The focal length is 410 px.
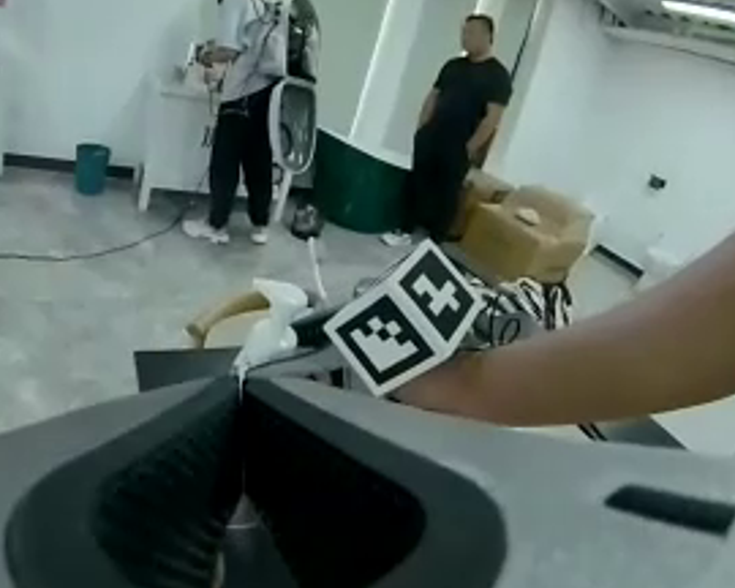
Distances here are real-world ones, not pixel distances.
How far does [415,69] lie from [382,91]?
43.1 centimetres

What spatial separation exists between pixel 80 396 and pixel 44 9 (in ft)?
7.210

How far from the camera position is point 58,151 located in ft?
6.572

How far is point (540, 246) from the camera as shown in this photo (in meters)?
2.817

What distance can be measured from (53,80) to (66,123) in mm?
301

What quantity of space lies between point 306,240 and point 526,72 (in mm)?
3059

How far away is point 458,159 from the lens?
8.686 feet

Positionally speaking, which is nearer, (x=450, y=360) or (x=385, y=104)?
(x=450, y=360)

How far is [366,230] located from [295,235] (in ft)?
1.880

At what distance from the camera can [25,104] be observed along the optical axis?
5.635ft

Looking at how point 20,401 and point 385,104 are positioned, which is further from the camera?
point 385,104

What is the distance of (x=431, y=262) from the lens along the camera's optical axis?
0.305 meters

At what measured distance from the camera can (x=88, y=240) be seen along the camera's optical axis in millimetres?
1684

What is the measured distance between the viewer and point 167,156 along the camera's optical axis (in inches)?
80.82

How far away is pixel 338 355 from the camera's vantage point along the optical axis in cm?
33.7

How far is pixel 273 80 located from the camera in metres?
1.711

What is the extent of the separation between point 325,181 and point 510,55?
252.1 cm

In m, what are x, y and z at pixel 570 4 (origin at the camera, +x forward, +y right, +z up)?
(3.671, 2.333, 2.788)

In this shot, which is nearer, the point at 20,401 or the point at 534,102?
the point at 20,401

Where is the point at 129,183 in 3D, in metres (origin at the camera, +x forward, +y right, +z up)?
(2.330, -1.548, 0.684)

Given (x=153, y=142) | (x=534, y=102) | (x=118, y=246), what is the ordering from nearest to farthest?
(x=118, y=246)
(x=153, y=142)
(x=534, y=102)

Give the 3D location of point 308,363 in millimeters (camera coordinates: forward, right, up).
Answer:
(345, -46, -57)

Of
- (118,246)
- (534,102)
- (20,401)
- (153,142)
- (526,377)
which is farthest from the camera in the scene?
(534,102)
